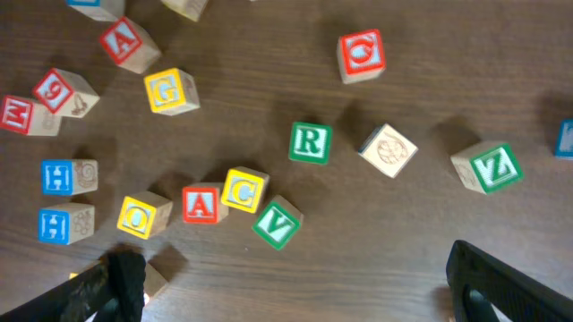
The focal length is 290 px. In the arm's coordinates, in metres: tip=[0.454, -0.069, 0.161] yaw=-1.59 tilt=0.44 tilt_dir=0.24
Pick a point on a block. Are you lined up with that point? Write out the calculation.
Block: at (389, 150)
Spot straight below the gripper: (307, 194)
Error right in the picture ~ 0.062 m
Error up in the picture ~ 0.039 m
Picture right, in the arm's axes = (cos(yaw), sin(yaw)) = (cos(-1.59), sin(-1.59)) = (-0.019, -1.000)
Picture up, in the arm's axes = (-sin(yaw), cos(yaw)) = (1.000, -0.019)
Move = error right * picture right + error up * picture up = 0.062 * (-0.019, -1.000) + 0.039 * (1.000, -0.019) = (0.038, -0.063) m
New position = tip + move = (0.454, -0.069) + (0.038, -0.063) = (0.492, -0.132) m
Length of the move = sqrt(0.038**2 + (-0.063)**2) = 0.074 m
Lined up (within 0.02 m)? 0.074 >= 0.02, so no
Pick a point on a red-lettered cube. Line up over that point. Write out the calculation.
Red-lettered cube: at (128, 44)
Spot straight below the gripper: (307, 194)
Error right in the picture ~ -0.150 m
Error up in the picture ~ 0.126 m
Picture right, in the arm's axes = (cos(yaw), sin(yaw)) = (cos(-1.59), sin(-1.59)) = (-0.019, -1.000)
Picture up, in the arm's axes = (-sin(yaw), cos(yaw)) = (1.000, -0.019)
Move = error right * picture right + error up * picture up = -0.150 * (-0.019, -1.000) + 0.126 * (1.000, -0.019) = (0.129, 0.148) m
New position = tip + move = (0.454, -0.069) + (0.129, 0.148) = (0.583, 0.079) m
Length of the move = sqrt(0.129**2 + 0.148**2) = 0.196 m
Lined up already (within 0.02 m)? 0.196 >= 0.02, so no
